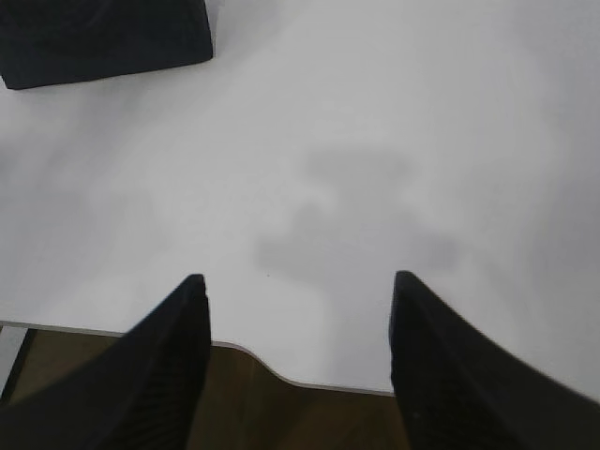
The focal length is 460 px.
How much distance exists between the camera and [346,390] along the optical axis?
36.1 cm

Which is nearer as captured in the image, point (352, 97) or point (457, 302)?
point (457, 302)

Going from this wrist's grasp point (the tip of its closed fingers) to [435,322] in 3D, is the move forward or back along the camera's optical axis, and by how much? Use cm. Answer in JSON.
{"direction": "back", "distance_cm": 3.0}

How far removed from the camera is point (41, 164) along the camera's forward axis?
47.4 cm

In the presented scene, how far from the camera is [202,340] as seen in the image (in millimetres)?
109

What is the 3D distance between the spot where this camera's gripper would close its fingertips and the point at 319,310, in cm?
27.4

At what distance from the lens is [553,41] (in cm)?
55.6

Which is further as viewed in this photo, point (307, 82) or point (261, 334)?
point (307, 82)

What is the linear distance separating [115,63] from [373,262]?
14.10 inches

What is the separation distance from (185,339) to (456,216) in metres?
0.378

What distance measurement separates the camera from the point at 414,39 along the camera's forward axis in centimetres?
56.2

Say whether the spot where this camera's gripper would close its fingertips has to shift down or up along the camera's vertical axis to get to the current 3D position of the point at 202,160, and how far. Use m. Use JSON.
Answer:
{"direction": "up", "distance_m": 0.074}

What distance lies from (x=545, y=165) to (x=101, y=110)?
470 millimetres

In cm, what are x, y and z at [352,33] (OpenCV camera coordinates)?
(6.1, -21.5, 57.1)

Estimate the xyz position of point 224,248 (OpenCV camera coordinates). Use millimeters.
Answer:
(-71, 38, 420)

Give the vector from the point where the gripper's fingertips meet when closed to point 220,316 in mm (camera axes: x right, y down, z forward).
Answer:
(-67, 66, 266)

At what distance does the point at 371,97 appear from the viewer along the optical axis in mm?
515

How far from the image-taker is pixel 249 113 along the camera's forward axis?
0.505 metres

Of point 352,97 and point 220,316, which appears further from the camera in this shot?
point 352,97

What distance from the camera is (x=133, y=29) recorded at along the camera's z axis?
483 mm

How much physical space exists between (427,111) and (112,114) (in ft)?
1.127

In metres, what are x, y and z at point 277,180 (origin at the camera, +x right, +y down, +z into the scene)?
(-0.024, -0.027, 0.458)

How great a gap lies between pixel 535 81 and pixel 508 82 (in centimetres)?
3.0

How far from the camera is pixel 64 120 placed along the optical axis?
505 mm

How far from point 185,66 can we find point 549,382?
538 millimetres
